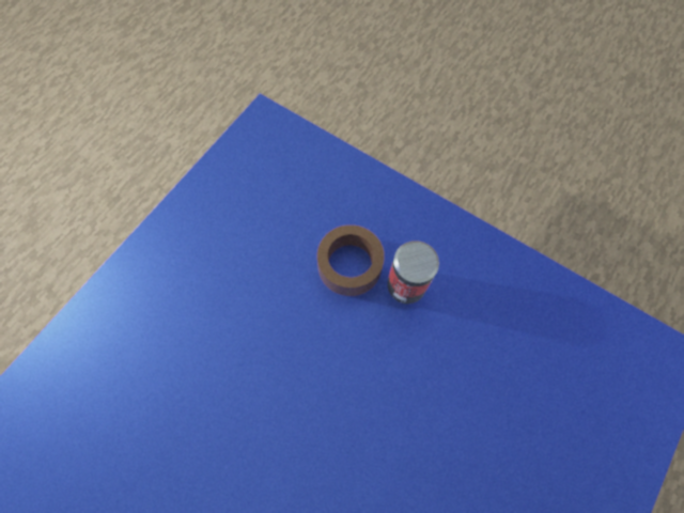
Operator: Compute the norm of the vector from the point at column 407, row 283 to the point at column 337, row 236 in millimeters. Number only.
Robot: 156
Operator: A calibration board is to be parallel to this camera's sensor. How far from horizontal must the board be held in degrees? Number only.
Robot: 21
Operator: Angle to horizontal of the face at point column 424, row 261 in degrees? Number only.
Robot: 0
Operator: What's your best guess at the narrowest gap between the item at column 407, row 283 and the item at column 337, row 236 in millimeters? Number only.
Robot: 15
